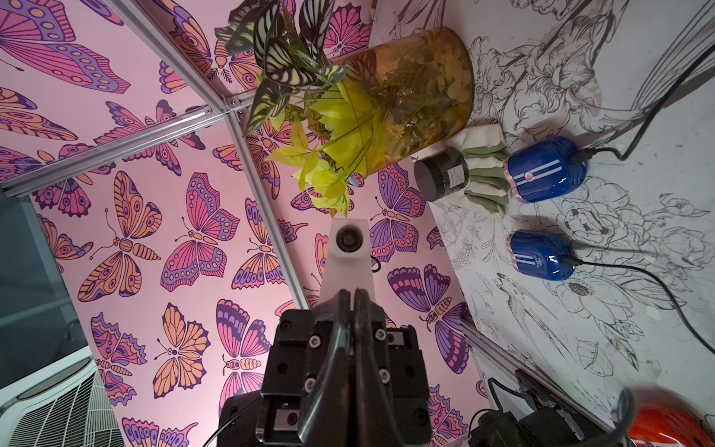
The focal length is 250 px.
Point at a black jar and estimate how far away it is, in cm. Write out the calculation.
Pixel: (441, 180)
Edge pixels: (433, 155), (450, 193)
Size in the image = √((450 − 433)² + (193 − 155)²) = 42 px
Physical size ≈ 6.3 cm
Depth = focal length × physical size ÷ size in the image = 250 × 6.3 ÷ 42 = 37.5 cm
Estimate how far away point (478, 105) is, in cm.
33.5
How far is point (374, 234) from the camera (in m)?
0.70
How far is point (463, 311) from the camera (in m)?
0.71
